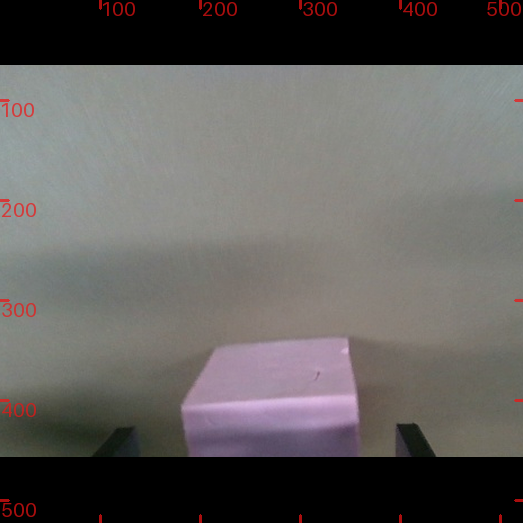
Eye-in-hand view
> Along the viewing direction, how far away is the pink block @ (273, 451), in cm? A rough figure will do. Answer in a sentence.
It's roughly 14 cm from the lens.
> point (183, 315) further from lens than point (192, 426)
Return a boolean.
true
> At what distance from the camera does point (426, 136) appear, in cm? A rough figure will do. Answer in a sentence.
It's roughly 19 cm from the lens.
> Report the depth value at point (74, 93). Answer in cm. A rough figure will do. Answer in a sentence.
The depth is 21 cm.
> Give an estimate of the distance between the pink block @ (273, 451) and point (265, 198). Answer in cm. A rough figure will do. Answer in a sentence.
That's roughly 11 cm.
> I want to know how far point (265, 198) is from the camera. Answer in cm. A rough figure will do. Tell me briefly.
20 cm from the camera.
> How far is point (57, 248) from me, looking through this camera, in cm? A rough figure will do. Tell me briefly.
22 cm or so.
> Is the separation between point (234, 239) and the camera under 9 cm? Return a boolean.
false
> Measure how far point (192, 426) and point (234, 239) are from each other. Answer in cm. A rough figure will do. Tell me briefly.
9 cm
